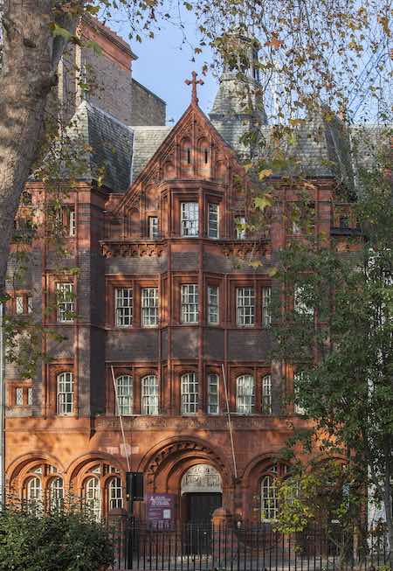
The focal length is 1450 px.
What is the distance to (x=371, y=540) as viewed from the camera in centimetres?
3988

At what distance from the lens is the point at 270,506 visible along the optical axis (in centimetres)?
5094

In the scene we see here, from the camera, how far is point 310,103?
22.4 m

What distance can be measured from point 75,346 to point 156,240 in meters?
4.90

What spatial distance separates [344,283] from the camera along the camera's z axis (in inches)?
1551

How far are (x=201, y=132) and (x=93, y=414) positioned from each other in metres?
11.1

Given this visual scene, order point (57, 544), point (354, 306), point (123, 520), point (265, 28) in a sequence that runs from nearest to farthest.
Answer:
point (265, 28) → point (57, 544) → point (354, 306) → point (123, 520)

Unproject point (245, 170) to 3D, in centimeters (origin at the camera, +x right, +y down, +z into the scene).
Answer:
(69, -161, 2036)

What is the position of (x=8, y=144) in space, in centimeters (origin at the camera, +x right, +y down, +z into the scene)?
(-242, -181, 1862)

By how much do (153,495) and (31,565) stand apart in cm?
2371

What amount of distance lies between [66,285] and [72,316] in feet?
64.8

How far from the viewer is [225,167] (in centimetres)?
5334

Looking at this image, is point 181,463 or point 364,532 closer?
point 364,532

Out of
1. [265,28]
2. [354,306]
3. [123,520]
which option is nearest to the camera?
[265,28]

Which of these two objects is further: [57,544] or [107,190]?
[107,190]

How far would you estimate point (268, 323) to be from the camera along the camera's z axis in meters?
49.2

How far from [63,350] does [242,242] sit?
7580 millimetres

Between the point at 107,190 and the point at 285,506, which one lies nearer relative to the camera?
the point at 285,506

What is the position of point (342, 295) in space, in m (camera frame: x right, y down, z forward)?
(3.78, 0.27, 37.34)

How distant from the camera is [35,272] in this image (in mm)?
52469

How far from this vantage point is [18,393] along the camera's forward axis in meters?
53.0

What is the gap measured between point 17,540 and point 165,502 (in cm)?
2392

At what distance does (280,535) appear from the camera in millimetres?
50188
